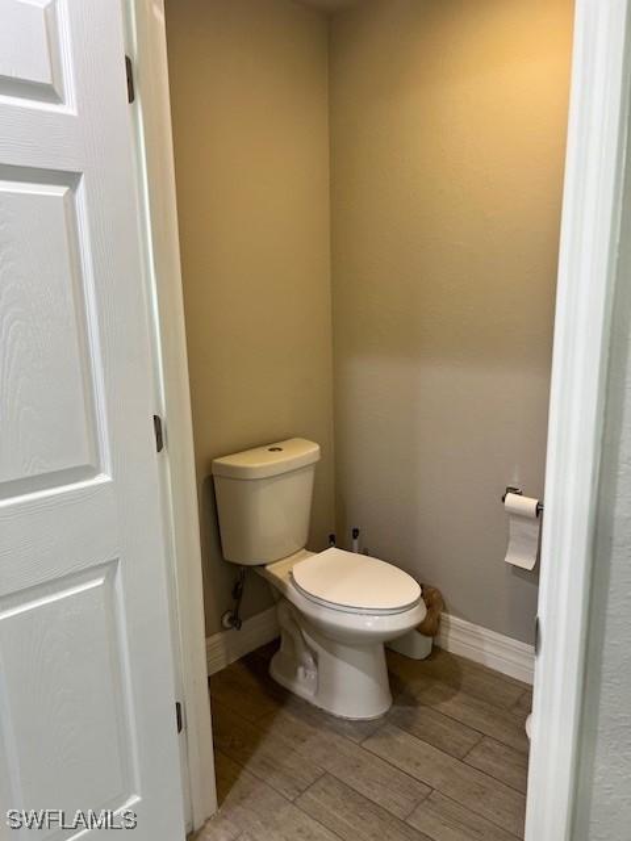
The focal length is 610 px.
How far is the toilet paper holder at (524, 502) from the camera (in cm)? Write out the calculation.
Edges: (502, 495), (540, 515)
Physical span ≈ 15.2 cm
Span in the image = √((540 − 502)² + (515 − 495)²) = 43 px
Distance = focal length × physical span / span in the image = 610 × 15.2 / 43 = 215.6 cm
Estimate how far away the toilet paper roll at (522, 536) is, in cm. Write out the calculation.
Edges: (522, 494), (522, 569)
Physical span ≈ 25.6 cm
Span in the image = 569 − 494 = 75 px
Distance = focal length × physical span / span in the image = 610 × 25.6 / 75 = 208.2 cm
